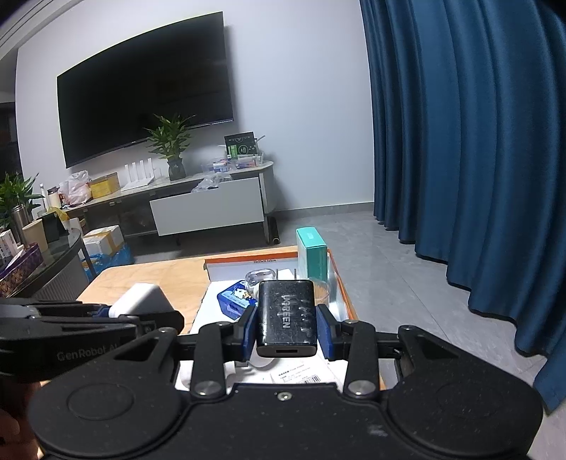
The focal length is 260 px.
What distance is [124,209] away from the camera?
132.8cm

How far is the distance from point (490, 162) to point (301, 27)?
1394 millimetres

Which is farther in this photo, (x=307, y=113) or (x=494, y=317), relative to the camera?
(x=307, y=113)

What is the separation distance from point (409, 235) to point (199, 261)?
114.6cm

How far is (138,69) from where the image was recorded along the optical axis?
117.6 centimetres

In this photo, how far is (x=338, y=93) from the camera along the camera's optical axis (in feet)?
4.71

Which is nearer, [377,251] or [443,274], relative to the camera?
[443,274]

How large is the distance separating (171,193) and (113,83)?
0.96m

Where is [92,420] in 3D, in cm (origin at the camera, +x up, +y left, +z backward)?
(-3.6, 4.2, -3.5)

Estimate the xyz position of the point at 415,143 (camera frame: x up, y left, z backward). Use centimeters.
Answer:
(52.3, -62.5, -110.2)

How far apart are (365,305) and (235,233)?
3.338 feet

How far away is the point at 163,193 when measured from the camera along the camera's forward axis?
1.30 meters

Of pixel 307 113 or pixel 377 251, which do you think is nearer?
pixel 377 251

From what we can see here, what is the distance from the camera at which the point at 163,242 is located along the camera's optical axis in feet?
5.40

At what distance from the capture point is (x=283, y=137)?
155.6 centimetres

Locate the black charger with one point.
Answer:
[286, 315]

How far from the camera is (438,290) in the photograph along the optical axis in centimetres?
94.0

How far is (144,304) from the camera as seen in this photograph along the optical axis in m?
0.15
